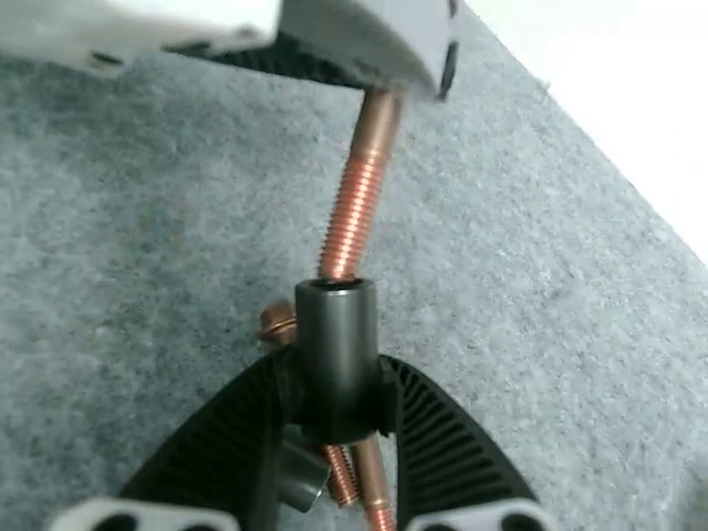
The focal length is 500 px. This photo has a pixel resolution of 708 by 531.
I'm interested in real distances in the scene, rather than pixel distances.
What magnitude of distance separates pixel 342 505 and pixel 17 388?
105 millimetres

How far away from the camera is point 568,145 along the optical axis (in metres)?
0.397

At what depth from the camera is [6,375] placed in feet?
0.475

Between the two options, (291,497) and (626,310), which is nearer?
(291,497)

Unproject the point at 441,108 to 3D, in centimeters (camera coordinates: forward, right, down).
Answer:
(33.8, 5.1, -10.6)

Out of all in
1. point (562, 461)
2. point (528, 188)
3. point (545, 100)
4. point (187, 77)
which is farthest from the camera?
point (545, 100)

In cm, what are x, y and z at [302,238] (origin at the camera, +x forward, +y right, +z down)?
(22.1, -2.9, -1.2)

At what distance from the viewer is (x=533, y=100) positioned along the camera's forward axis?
41.2cm

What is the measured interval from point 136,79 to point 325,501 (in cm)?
19.6

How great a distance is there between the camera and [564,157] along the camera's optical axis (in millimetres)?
382

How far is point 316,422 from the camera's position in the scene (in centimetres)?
11.3

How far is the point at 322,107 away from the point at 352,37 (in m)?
0.203

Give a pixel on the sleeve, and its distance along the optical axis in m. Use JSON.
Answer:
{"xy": [336, 344], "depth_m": 0.109}

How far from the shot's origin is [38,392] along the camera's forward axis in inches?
5.77

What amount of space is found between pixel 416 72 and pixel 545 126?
339 millimetres

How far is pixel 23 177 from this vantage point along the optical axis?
179mm

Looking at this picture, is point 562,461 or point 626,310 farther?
point 626,310

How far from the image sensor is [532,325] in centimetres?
26.0
